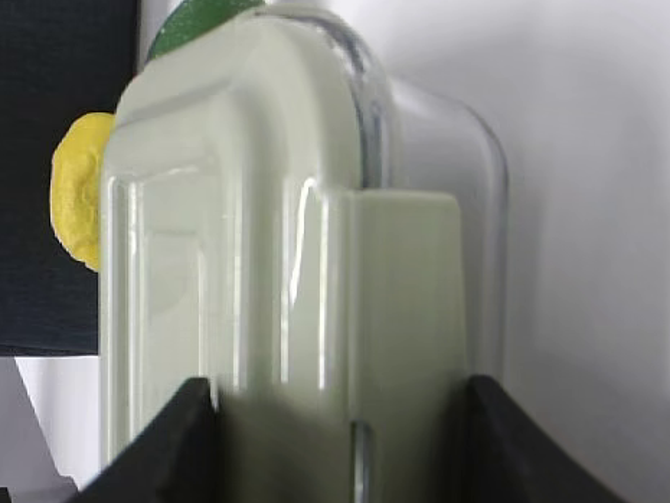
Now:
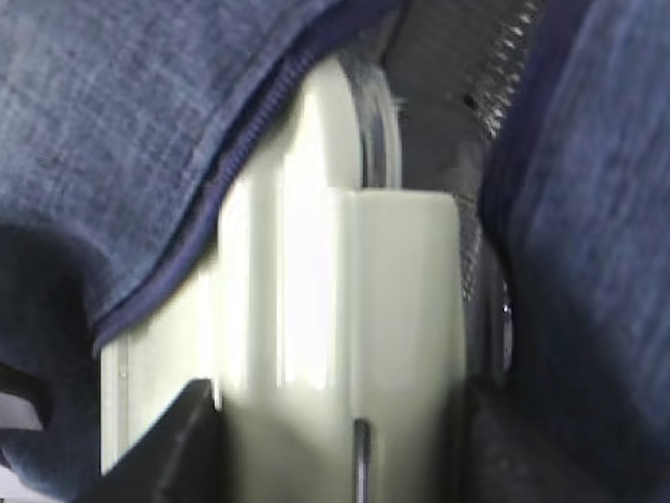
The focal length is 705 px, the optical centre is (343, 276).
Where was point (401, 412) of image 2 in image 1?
moved
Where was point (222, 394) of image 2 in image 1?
moved
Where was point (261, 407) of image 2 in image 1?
moved
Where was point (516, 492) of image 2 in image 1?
on the gripper
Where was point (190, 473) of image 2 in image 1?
on the gripper
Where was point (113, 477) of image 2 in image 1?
on the gripper
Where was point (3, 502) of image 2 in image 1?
out of view
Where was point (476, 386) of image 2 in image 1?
on the gripper
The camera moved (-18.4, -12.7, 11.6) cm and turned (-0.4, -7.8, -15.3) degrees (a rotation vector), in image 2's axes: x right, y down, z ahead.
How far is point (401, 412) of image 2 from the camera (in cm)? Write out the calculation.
Same point in image 1: it moved, so can't triangulate
Depth by eye: about 9.6 cm
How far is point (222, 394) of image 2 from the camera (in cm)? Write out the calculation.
Same point in image 1: it moved, so can't triangulate
Depth by eye: about 10.9 cm
